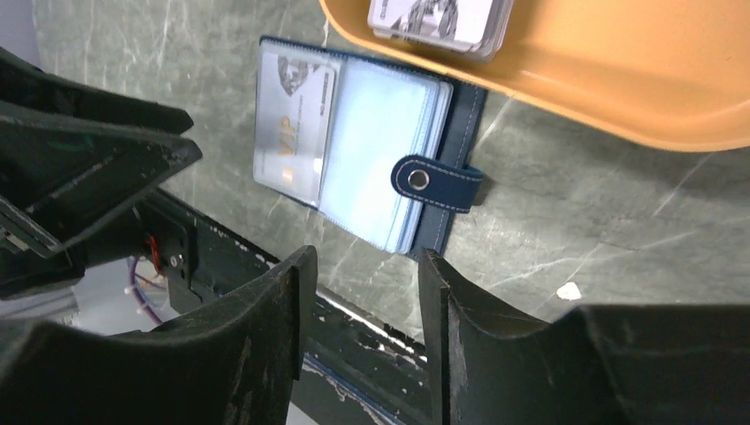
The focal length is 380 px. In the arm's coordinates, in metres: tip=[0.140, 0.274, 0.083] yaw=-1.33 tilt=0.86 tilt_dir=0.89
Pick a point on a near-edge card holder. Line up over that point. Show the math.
Near-edge card holder: at (428, 192)
Spot straight below the gripper: (446, 223)
Gap right in the image ≈ 0.002 m
Gap up in the image ≈ 0.019 m
Image right, in the arm's axes = (cos(yaw), sin(yaw)) = (cos(-1.33), sin(-1.33)) = (0.238, -0.971)
Image up, in the arm's axes = (-sin(yaw), cos(yaw)) = (0.971, 0.238)
Move = gap right * image right + gap up * image up = 0.002 * (0.238, -0.971) + 0.019 * (0.971, 0.238) = (0.019, 0.003) m
New position = tip + move = (0.140, 0.274) + (0.019, 0.003) = (0.159, 0.277) m
Distance to move = sqrt(0.019^2 + 0.003^2) = 0.019 m
Lined up already (within 0.02 m)? 0.019 < 0.02, so yes
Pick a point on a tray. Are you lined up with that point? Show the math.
Tray: at (633, 65)
Spot straight below the gripper: (446, 223)
Gap right in the image ≈ 0.077 m
Gap up in the image ≈ 0.073 m
Image right, in the arm's axes = (cos(yaw), sin(yaw)) = (cos(-1.33), sin(-1.33)) = (0.238, -0.971)
Image up, in the arm's axes = (-sin(yaw), cos(yaw)) = (0.971, 0.238)
Move = gap right * image right + gap up * image up = 0.077 * (0.238, -0.971) + 0.073 * (0.971, 0.238) = (0.089, -0.057) m
New position = tip + move = (0.140, 0.274) + (0.089, -0.057) = (0.229, 0.217) m
Distance to move = sqrt(0.089^2 + (-0.057)^2) = 0.106 m
Lined up (within 0.02 m)? 0.106 >= 0.02, so no
